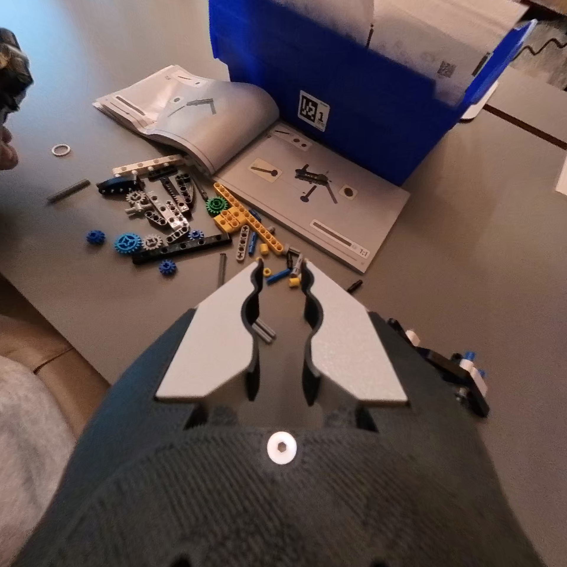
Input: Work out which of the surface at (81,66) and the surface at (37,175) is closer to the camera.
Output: Going with the surface at (37,175).
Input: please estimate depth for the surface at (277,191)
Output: Its depth is about 0.256 m.
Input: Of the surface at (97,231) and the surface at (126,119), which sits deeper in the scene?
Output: That's the surface at (126,119).
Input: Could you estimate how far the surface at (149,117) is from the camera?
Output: It's about 0.278 m away.
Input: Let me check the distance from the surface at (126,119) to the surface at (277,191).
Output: Estimated: 0.189 m.
